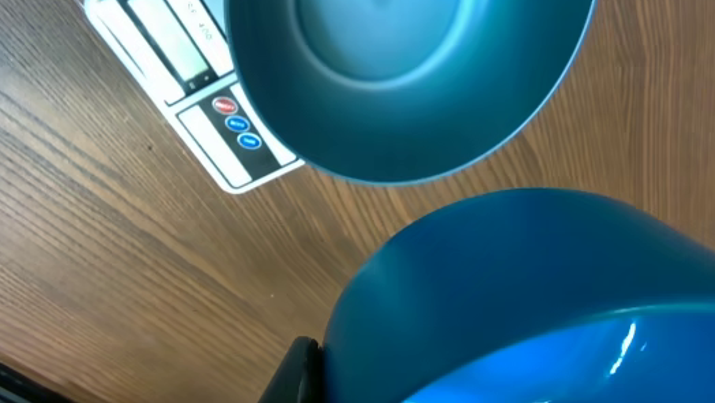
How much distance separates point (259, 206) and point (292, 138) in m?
0.138

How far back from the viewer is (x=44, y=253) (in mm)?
319

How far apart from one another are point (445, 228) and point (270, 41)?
0.174m

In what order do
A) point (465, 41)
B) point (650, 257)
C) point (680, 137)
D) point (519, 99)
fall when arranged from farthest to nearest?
point (680, 137)
point (465, 41)
point (519, 99)
point (650, 257)

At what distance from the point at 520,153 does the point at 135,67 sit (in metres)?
0.297

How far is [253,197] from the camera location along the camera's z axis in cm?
33.8

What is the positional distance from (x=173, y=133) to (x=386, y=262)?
0.254 m

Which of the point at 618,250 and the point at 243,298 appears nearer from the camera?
the point at 618,250

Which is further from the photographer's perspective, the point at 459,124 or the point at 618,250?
the point at 459,124

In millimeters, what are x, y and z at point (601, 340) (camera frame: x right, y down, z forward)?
(57, 33, 107)

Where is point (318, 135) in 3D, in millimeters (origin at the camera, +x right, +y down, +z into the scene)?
(-21, -35, 237)

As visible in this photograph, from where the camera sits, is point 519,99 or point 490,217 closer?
point 490,217

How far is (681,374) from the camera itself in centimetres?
9.9

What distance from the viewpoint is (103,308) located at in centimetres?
35.8

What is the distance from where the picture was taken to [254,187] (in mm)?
333

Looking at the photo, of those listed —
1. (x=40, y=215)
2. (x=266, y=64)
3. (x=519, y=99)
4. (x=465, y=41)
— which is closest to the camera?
(x=266, y=64)

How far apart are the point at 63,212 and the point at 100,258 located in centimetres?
4.7

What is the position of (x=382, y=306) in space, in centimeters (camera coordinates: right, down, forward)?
(0.4, 1.8, 7.5)

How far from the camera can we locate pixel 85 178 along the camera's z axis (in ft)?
0.972

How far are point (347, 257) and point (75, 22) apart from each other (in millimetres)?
262

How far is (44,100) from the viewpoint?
26.3 cm

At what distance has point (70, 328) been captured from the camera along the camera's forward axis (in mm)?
361

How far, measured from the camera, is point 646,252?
2.68 inches
